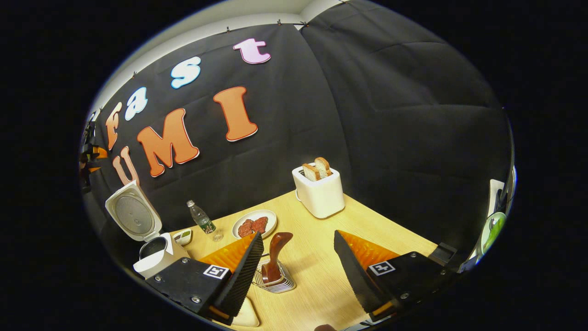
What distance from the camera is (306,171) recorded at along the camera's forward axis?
0.494m

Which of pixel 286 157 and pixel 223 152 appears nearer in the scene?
pixel 223 152

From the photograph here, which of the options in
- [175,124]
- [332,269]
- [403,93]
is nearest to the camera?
[332,269]

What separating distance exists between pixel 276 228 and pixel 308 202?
0.162m

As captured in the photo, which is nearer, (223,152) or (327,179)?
(327,179)

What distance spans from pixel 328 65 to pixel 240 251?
969 millimetres

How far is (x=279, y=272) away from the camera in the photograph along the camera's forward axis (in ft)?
0.681

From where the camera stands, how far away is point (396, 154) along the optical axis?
0.563 metres

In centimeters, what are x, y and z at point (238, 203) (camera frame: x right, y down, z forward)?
(-30.9, 21.6, 73.9)

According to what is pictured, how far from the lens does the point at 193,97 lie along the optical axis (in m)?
0.517

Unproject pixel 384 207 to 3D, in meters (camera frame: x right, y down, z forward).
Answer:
(0.512, 0.248, 0.707)

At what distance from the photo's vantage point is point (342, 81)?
637mm

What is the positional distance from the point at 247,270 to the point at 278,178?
0.698 m

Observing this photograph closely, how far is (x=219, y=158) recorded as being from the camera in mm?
652

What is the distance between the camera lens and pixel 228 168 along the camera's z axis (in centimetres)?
67.9

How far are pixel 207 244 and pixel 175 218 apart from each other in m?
0.393

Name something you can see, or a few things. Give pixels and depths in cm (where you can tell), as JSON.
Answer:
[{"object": "white rice cooker", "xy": [158, 257]}, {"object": "white toaster", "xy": [319, 193], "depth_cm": 42.7}, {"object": "wooden table", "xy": [321, 285]}, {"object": "wire chopstick holder", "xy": [278, 282]}, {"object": "small bottle", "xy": [200, 218], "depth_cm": 44.9}, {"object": "small sauce dish", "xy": [183, 236], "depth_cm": 52.2}]

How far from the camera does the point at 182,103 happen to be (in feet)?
1.643
